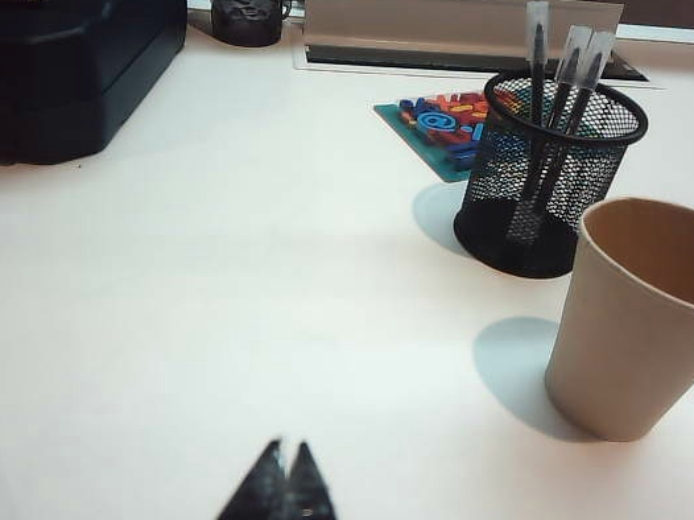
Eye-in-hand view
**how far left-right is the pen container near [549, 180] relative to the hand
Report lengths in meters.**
Right by 0.119 meters.

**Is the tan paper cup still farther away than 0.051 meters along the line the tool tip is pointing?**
Yes.

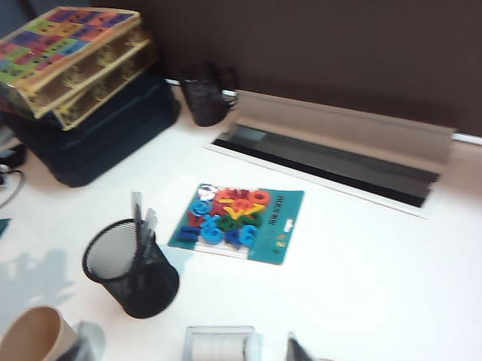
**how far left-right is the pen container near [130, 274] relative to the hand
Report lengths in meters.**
Left by 0.097 meters.

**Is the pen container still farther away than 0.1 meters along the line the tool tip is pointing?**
Yes.

